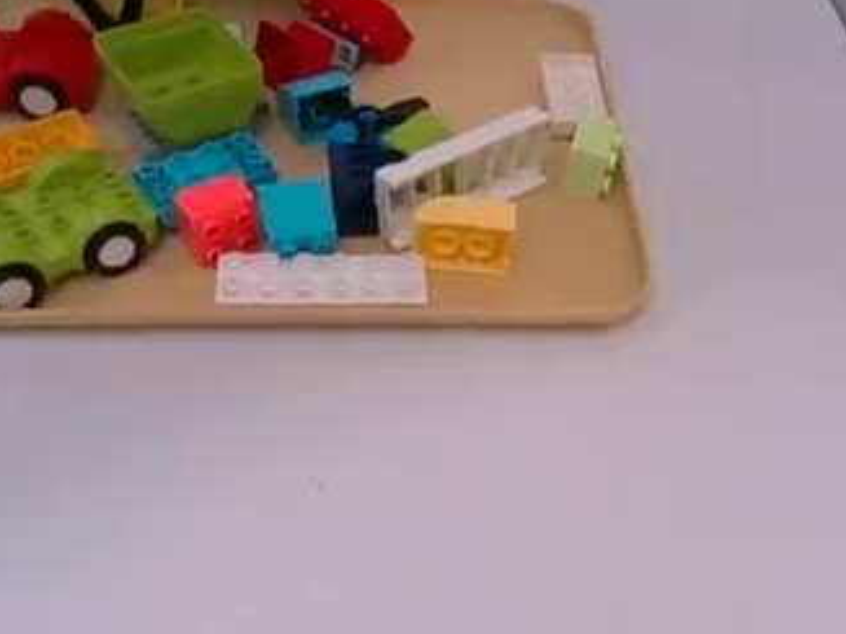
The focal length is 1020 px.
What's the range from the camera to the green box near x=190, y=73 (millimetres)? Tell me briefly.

Relative to the camera, the green box near x=190, y=73 sits at a depth of 524 mm.

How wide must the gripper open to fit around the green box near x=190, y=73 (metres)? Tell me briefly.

The span of the green box near x=190, y=73 from edge to edge is 0.066 m.

